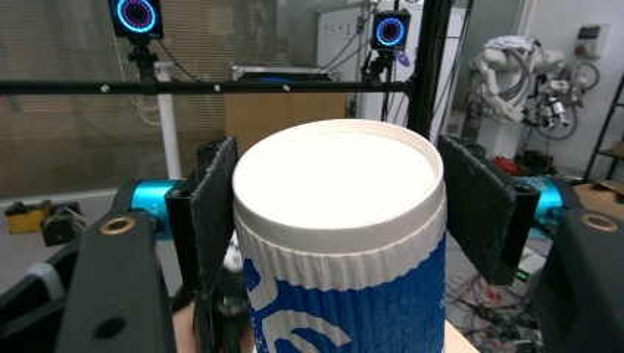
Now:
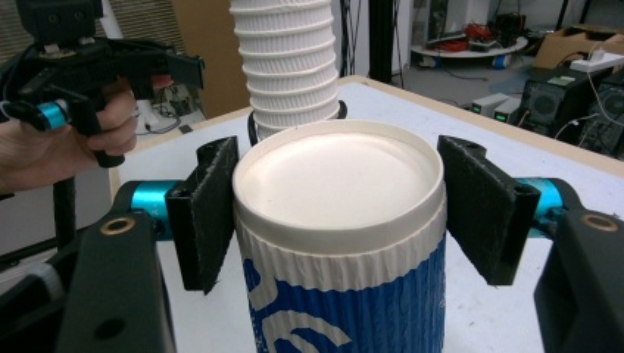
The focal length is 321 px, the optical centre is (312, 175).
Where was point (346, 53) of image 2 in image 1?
hidden
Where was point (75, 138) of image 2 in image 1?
out of view
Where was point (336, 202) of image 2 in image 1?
moved
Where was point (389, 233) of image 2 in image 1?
moved
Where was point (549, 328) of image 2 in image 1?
on the gripper
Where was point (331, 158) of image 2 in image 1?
moved
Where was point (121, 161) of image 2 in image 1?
out of view
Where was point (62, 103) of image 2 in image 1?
out of view
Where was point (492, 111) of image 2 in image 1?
hidden
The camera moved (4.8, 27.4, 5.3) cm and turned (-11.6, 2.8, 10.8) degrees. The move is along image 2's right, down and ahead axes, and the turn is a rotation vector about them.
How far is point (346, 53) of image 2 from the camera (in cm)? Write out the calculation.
In image 1: hidden, so can't triangulate
Estimated depth ≈ 133.0 cm
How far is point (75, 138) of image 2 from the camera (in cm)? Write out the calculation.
In image 1: out of view, so can't triangulate
Estimated depth ≈ 29.4 cm
